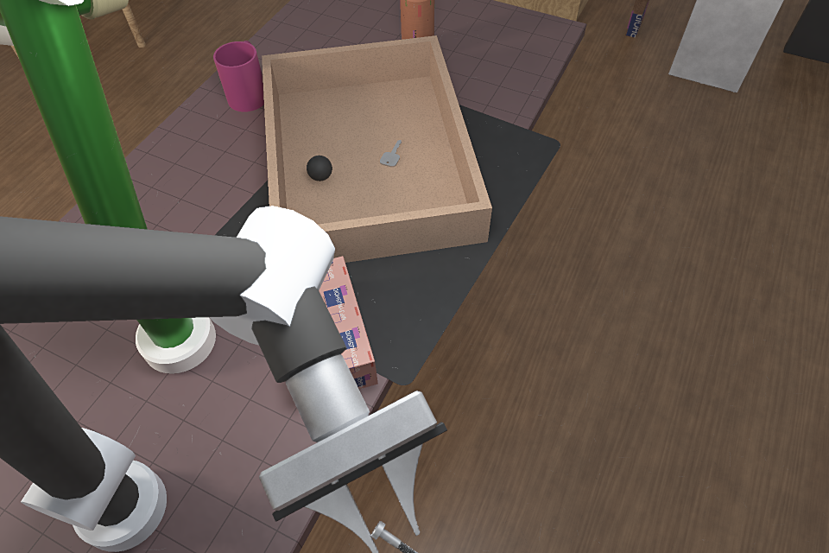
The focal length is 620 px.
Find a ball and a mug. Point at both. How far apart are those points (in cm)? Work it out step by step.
Ball: pixel (319, 168), depth ≈ 95.0 cm
Mug: pixel (242, 77), depth ≈ 102.6 cm
Offset in the image plane ≈ 21.4 cm
Depth offset = 102.6 - 95.0 = 7.6 cm
Distance = √(offset in the image plane² + depth offset²) = √(21.4² + 7.6²) = 22.7 cm
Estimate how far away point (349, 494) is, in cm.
41.5
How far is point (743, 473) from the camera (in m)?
1.39
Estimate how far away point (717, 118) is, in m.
2.05
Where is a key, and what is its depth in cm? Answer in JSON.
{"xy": [391, 156], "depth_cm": 100.5}
